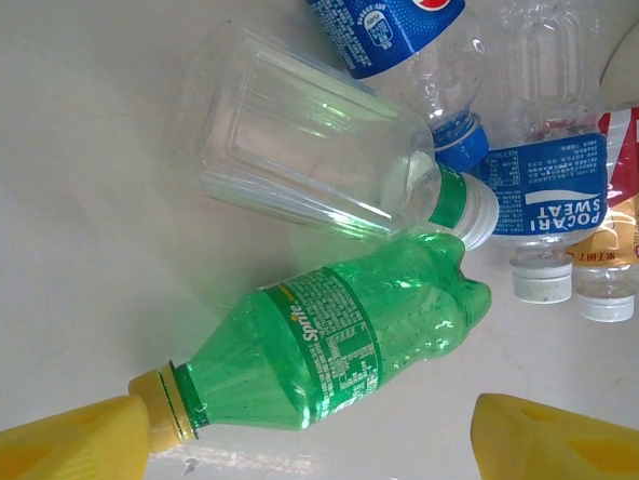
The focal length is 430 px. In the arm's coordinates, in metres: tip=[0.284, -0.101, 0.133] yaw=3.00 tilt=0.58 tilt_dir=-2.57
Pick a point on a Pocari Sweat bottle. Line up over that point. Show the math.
Pocari Sweat bottle: pixel (546, 205)
Going straight down, the gripper lands at: (225, 340)
Gap right in the picture ≈ 0.157 m
Gap up in the picture ≈ 0.050 m
Picture right, in the arm's axes = (cos(yaw), sin(yaw)) = (cos(3.00), sin(3.00)) = (-0.990, 0.141)
Picture up, in the arm's axes = (-sin(yaw), cos(yaw)) = (-0.141, -0.990)
Move = gap right × picture right + gap up × picture up = 0.157 × (-0.990, 0.141) + 0.050 × (-0.141, -0.990) = (-0.162, -0.027) m
Goal = tip + move = (0.284, -0.101) + (-0.162, -0.027) = (0.122, -0.128) m
Length of the move = √((-0.162)² + (-0.027)²) = 0.164 m
Lined up before the move (within 0.02 m)? 0.164 ≥ 0.02, so no
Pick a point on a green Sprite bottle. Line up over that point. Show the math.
Green Sprite bottle: pixel (356, 335)
Going straight down, the gripper lands at: (225, 340)
Gap right in the picture ≈ 0.047 m
Gap up in the picture ≈ 0.000 m
Picture right, in the arm's axes = (cos(yaw), sin(yaw)) = (cos(3.00), sin(3.00)) = (-0.990, 0.141)
Picture up, in the arm's axes = (-sin(yaw), cos(yaw)) = (-0.141, -0.990)
Move = gap right × picture right + gap up × picture up = 0.047 × (-0.990, 0.141) + 0.000 × (-0.141, -0.990) = (-0.047, 0.007) m
Goal = tip + move = (0.284, -0.101) + (-0.047, 0.007) = (0.237, -0.094) m
Length of the move = √((-0.047)² + 0.007²) = 0.048 m
Lined up before the move (within 0.02 m)? 0.048 ≥ 0.02, so no
